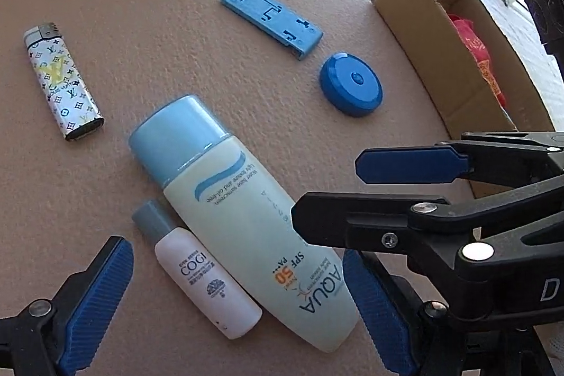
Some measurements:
> Which would take less wrapping paper to cover completely, the blue round disc or the grey cap at column 155, row 222?
the grey cap
> True or false: the blue round disc is not larger than the grey cap at column 155, row 222 in real life?
false
> Which direction, left or right in the image, do you nudge the blue round disc to move it nearer the grey cap at column 155, row 222?
left
> Which way, right or left in the camera's view, would the patterned lighter move if kicked on the side turned away from the grey cap at column 155, row 222?
right
> Viewing this photo on a small screen that starts at the top and scrolls down, which of the blue round disc or the small pink bottle at column 214, row 292 comes into view last?
the small pink bottle
> Is the sign of range_to(the grey cap at column 155, row 222) minus range_to(the blue round disc) negative or positive?
negative
